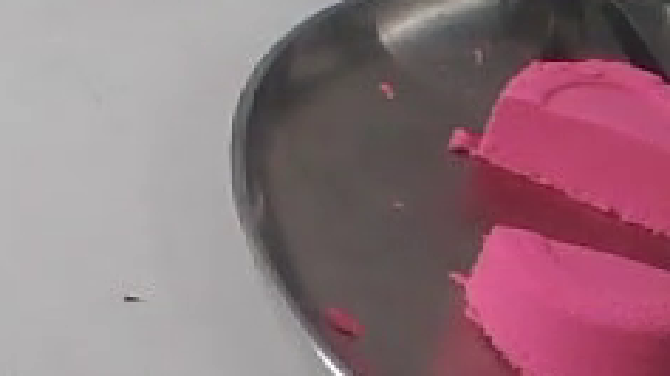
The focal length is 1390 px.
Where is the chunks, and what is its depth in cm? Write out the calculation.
Location: (603, 145)
Opposite edges: (571, 201), (630, 67)
Size in pixels = sqrt((630 - 571)^2 + (201 - 67)^2) = 146 px
Physical size ≈ 4.6 cm
Depth = focal length * physical size / size in pixels = 1390 * 4.6 / 146 = 43.8 cm
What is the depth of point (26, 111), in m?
0.414
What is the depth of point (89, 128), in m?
0.413
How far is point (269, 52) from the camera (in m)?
0.433
